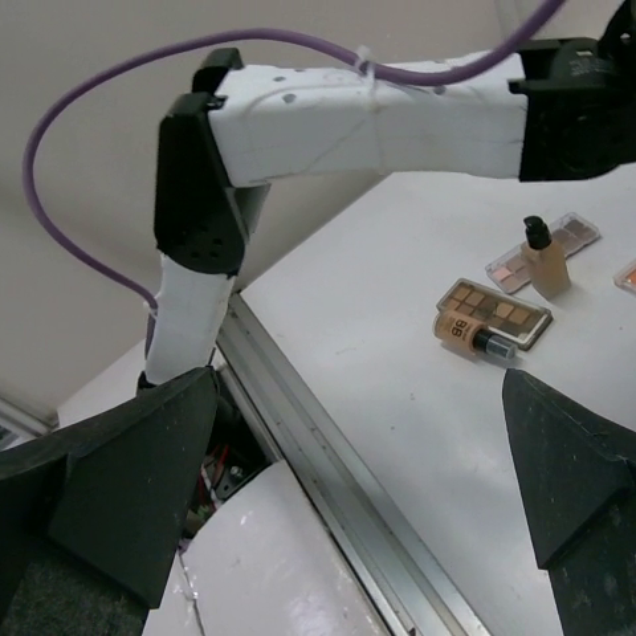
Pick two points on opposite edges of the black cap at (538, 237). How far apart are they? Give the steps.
Real size ≈ 3.4 cm
Edges: (533, 216), (541, 249)
Size in pixels = √((541 - 533)² + (249 - 216)²) = 34 px
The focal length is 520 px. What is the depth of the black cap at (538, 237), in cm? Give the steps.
Depth = focal length × real size / size in pixels = 520 × 3.4 / 34 = 52.0 cm
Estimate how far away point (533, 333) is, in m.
0.543
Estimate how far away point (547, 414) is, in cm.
11.1
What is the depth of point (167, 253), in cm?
35.3
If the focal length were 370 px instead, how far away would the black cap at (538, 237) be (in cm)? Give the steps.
Depth = focal length × real size / size in pixels = 370 × 3.4 / 34 = 37.0 cm
